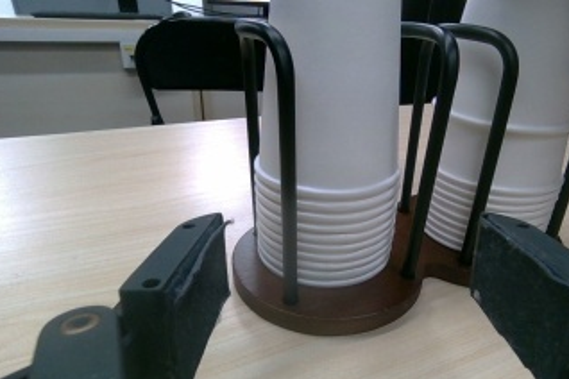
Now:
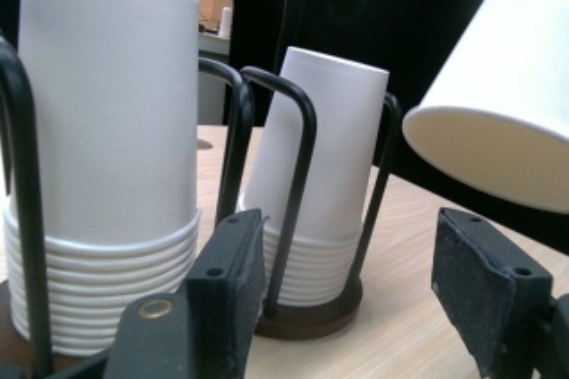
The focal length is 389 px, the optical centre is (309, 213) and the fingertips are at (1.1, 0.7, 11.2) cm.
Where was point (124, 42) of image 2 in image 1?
[350, 12]
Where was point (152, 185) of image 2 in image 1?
[369, 135]
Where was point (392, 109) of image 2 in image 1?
out of view
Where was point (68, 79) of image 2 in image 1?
[309, 51]
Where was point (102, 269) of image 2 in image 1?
[330, 210]
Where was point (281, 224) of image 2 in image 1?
[479, 174]
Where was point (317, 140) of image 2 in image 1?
[517, 82]
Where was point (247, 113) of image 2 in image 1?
[454, 58]
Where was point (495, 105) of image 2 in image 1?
out of view
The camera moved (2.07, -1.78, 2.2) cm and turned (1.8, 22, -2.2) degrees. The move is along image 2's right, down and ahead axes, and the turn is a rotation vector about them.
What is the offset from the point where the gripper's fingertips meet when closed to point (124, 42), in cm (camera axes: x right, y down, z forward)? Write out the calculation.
In image 1: (350, 12)
Lens distortion: small
With the camera's turn undone = (350, 12) rotated by (-1.8, -22, 2.2) degrees = (206, 20)
Parallax in x = 206 − 124 = 82 px
Pixels from centre = 206 − 309 = -103 px
Depth = (focal length × move right − pixels from centre × move ahead) / parallax = (389 × 2.07 − (-103) × 2.2) / 82 = (805.23 − (-226.6)) / 82 = 1031.83 / 82 = 12.6 cm
Right of the camera = (x − centre x) × depth / focal length = (124 − 309) × 12.6 / 389 = -6.0 cm
Down from the camera = (y − centre y) × depth / focal length = (42 − 213) × 12.6 / 389 = -5.5 cm
From the fingertips = (right, down, depth) − fingertips = (-6.0, -5.5, 12.6) − (1.1, 0.7, 11.2) = (-7.1, -6.2, 1.4) cm
Would the fingertips close on that exact spot? no
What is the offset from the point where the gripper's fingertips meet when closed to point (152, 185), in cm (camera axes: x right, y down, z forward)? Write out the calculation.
In image 1: (369, 135)
Lens distortion: small
With the camera's turn undone = (369, 135) rotated by (-1.8, -22, 2.2) degrees = (220, 146)
Parallax in x = 220 − 152 = 68 px
Pixels from centre = 220 − 309 = -89 px
Depth = (focal length × move right − pixels from centre × move ahead) / parallax = (389 × 2.07 − (-89) × 2.2) / 68 = (805.23 − (-195.8)) / 68 = 1001.03 / 68 = 14.7 cm
Right of the camera = (x − centre x) × depth / focal length = (152 − 309) × 14.7 / 389 = -5.9 cm
Down from the camera = (y − centre y) × depth / focal length = (185 − 213) × 14.7 / 389 = -1.1 cm
From the fingertips = (right, down, depth) − fingertips = (-5.9, -1.1, 14.7) − (1.1, 0.7, 11.2) = (-7.0, -1.8, 3.5) cm
Would the fingertips close on that exact spot? no
